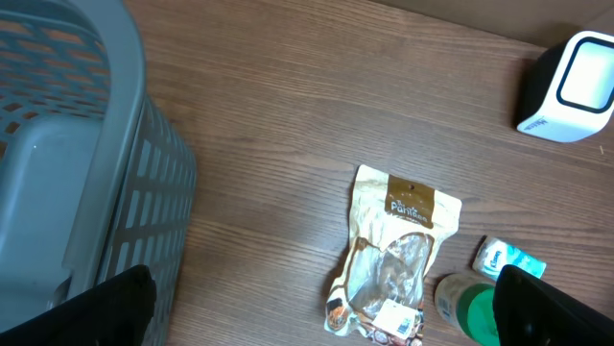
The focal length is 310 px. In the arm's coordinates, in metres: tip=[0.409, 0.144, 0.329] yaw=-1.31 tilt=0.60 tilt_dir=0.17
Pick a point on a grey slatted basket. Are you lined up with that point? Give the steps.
Grey slatted basket: at (99, 163)
Spot straight below the gripper: (292, 234)
Gap right in the picture ≈ -0.099 m
Gap up in the picture ≈ 0.046 m
Picture right, in the arm's axes = (cos(yaw), sin(yaw)) = (cos(-1.31), sin(-1.31)) = (0.258, -0.966)
Picture up, in the arm's axes = (-sin(yaw), cos(yaw)) = (0.966, 0.258)
Move = gap right × picture right + gap up × picture up = -0.099 × (0.258, -0.966) + 0.046 × (0.966, 0.258) = (0.019, 0.108) m
Goal = tip + move = (0.409, 0.144) + (0.019, 0.108) = (0.428, 0.252) m
Distance to move = √(0.019² + 0.108²) = 0.110 m
Lined up (within 0.02 m)? 0.110 ≥ 0.02, so no
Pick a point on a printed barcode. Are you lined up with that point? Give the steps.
Printed barcode: at (404, 327)
Spot straight below the gripper: (292, 234)
Gap right in the picture ≈ 0.142 m
Gap up in the picture ≈ -0.113 m
Picture right, in the arm's axes = (cos(yaw), sin(yaw)) = (cos(-1.31), sin(-1.31)) = (0.258, -0.966)
Picture up, in the arm's axes = (-sin(yaw), cos(yaw)) = (0.966, 0.258)
Move = gap right × picture right + gap up × picture up = 0.142 × (0.258, -0.966) + (-0.113) × (0.966, 0.258) = (-0.073, -0.166) m
Goal = tip + move = (0.409, 0.144) + (-0.073, -0.166) = (0.336, -0.022) m
Distance to move = √((-0.073)² + (-0.166)²) = 0.181 m
Lined up (within 0.02 m)? 0.181 ≥ 0.02, so no
